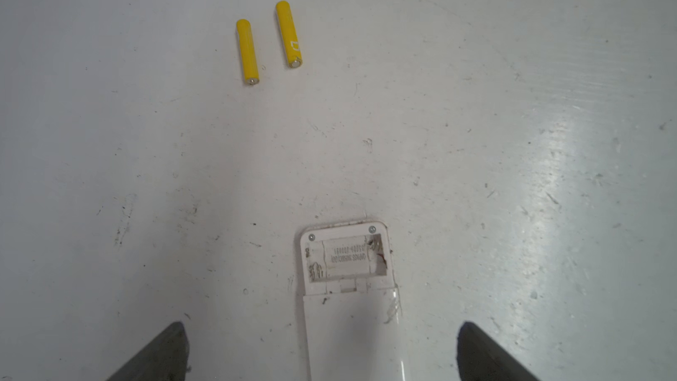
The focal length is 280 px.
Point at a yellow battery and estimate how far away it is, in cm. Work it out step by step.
Pixel: (284, 11)
Endpoints: (281, 1), (296, 67)
Apparent size = √((296 − 281)² + (67 − 1)²) = 68 px
Real size ≈ 4.5 cm
Depth = focal length × real size ÷ apparent size = 280 × 4.5 ÷ 68 = 18.5 cm
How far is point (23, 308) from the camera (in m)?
0.23
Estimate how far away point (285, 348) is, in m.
0.18
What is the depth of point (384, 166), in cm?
17.6
